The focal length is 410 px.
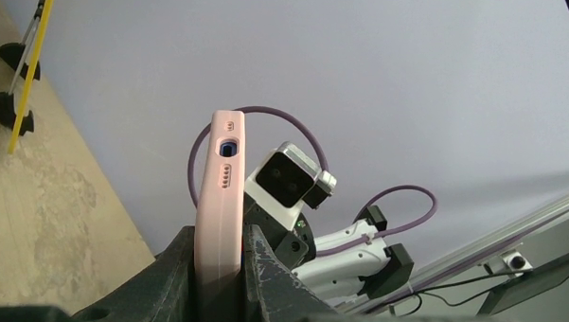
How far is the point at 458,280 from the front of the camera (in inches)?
34.07

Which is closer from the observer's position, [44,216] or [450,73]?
[44,216]

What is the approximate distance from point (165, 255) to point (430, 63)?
31.19 inches

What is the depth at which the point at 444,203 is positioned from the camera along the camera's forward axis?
853 mm

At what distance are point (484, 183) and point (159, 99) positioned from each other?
0.667 m

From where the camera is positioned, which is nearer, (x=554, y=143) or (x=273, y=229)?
(x=273, y=229)

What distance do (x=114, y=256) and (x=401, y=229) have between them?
556mm

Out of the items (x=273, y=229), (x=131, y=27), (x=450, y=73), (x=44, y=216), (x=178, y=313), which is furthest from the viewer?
(x=450, y=73)

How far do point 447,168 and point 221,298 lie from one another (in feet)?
2.669

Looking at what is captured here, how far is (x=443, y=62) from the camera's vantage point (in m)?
0.806

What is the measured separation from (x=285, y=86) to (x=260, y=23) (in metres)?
0.128

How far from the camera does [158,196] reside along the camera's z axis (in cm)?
80.6

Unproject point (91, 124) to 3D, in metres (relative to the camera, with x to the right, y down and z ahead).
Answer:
(-0.382, -0.072, 0.770)

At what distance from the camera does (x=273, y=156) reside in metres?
0.334

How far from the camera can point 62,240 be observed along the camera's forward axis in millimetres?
526

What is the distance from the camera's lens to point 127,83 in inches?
30.21

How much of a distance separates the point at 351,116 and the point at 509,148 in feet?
1.054

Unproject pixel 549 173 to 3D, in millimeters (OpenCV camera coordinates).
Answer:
(526, 26, 859)

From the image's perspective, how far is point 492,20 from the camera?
801 mm

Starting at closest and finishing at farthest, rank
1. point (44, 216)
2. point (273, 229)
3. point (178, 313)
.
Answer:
point (178, 313) → point (273, 229) → point (44, 216)

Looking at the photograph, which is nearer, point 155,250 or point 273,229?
point 273,229

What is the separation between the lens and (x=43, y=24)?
1.256ft

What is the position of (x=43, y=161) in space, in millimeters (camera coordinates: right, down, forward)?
(-359, 1, 570)
